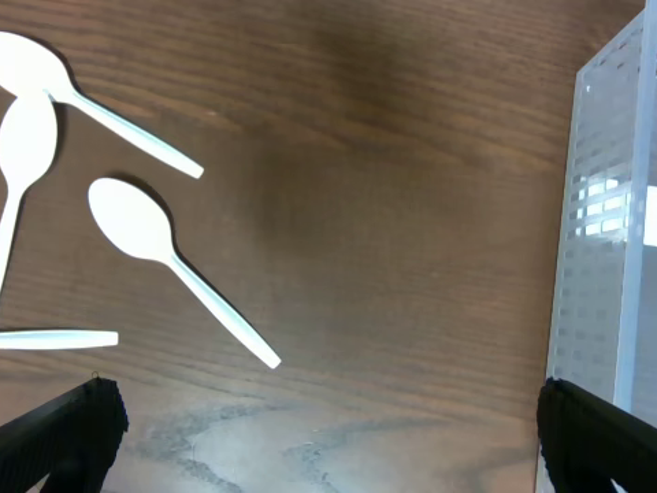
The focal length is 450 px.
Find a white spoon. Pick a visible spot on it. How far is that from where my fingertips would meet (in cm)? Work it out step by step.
Where the fingertips would meet: at (321, 404), depth: about 9.5 cm
White spoon: at (127, 214), depth: about 29.7 cm
Forward = object depth - fingertip depth = 29.7 - 9.5 = 20.2 cm
Right of the fingertips: about -13.2 cm
Down from the fingertips: about -5.6 cm
Distance = sqrt(forward^2 + right^2 + down^2) = sqrt(20.2^2 + (-13.2)^2 + (-5.6)^2) = 24.8 cm
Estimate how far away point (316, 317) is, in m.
0.305
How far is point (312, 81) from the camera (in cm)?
32.2
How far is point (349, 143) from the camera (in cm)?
32.0
